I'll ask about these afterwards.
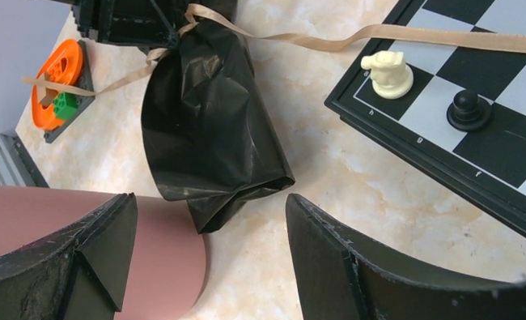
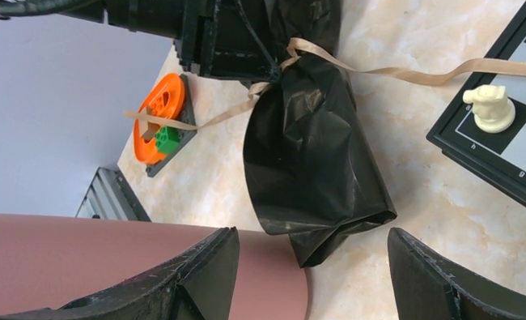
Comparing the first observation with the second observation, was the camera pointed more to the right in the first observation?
yes

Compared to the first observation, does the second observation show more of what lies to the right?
no

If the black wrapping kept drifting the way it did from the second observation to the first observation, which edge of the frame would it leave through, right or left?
left

